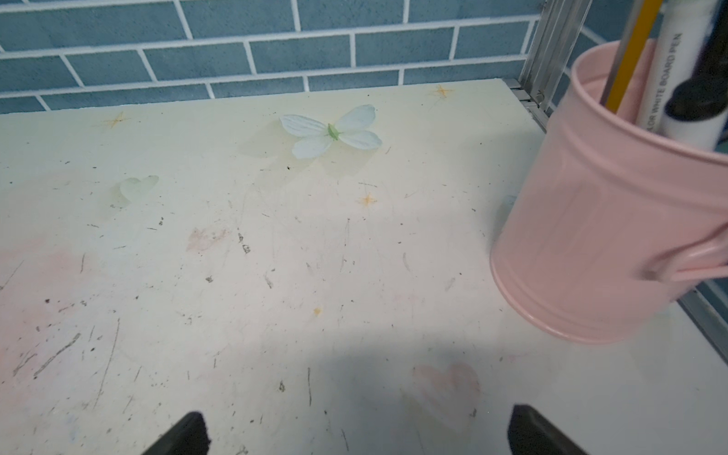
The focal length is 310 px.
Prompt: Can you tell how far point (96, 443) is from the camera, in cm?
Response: 14.7 cm.

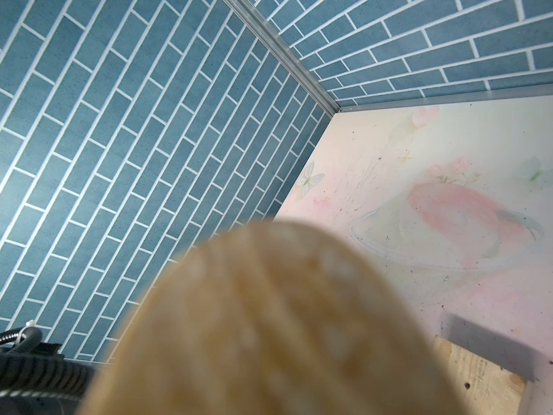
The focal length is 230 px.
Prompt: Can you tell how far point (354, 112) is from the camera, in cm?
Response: 68.0 cm.

